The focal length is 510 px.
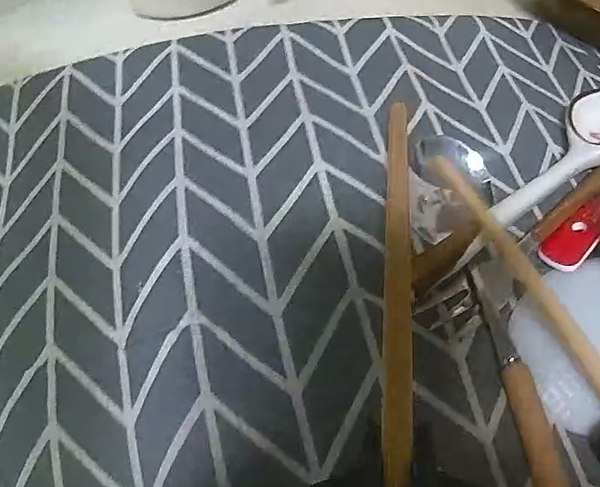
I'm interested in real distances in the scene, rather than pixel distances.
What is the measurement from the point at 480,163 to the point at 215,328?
0.414 ft

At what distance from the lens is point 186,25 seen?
0.882ft

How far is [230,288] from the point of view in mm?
172

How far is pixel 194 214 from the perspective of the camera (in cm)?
18.9

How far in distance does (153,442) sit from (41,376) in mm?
49

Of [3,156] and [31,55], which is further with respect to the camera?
[31,55]

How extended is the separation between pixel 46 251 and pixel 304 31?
0.161m

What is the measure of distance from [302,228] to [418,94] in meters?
0.094

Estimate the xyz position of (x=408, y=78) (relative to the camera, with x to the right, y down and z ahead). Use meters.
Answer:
(0.050, -0.081, 0.235)

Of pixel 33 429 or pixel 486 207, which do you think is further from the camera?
pixel 486 207

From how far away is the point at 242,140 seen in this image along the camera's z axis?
210 millimetres

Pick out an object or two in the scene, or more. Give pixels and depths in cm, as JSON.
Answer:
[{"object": "dark wooden chopstick", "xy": [396, 328], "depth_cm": 13.2}, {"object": "pale stick", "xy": [531, 286], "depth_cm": 16.2}, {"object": "grey chevron mat", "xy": [150, 245], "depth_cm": 18.2}]

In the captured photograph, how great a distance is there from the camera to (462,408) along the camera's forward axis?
149 millimetres

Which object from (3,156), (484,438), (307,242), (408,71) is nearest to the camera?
(484,438)

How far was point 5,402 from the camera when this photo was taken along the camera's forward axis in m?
0.150

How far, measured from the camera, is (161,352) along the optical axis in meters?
0.160

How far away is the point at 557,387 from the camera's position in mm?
151

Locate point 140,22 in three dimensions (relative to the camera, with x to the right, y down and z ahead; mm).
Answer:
(-98, -130, 272)
